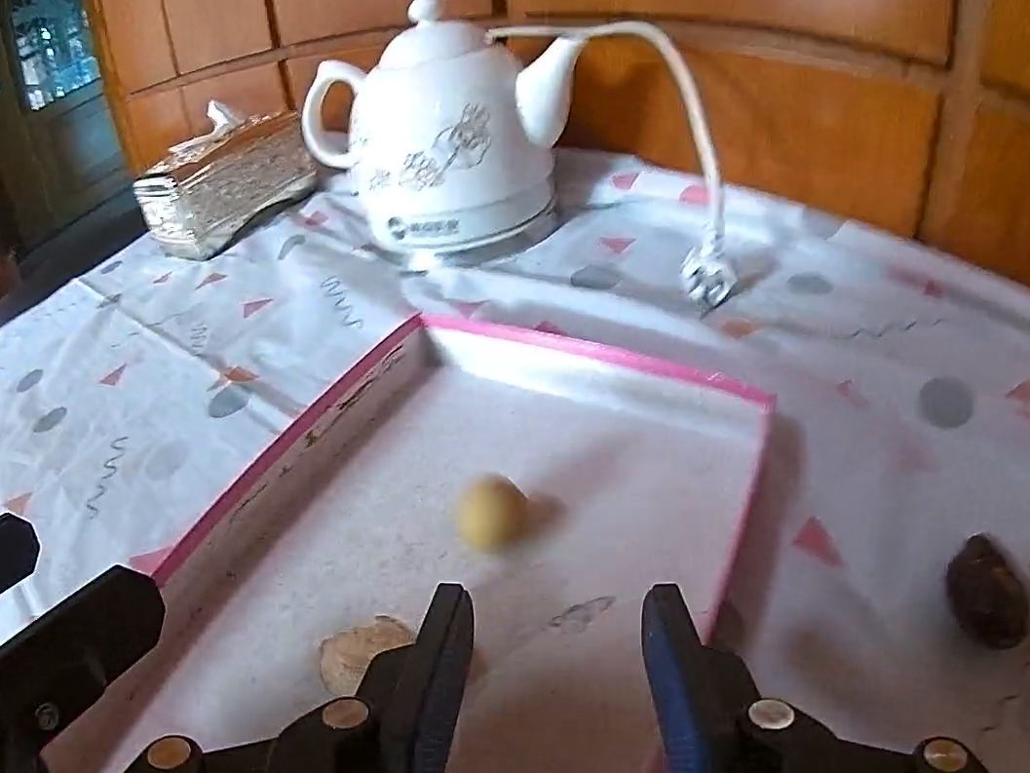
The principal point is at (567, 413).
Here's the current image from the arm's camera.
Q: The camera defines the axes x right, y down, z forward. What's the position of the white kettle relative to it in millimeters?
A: -66, -196, 348
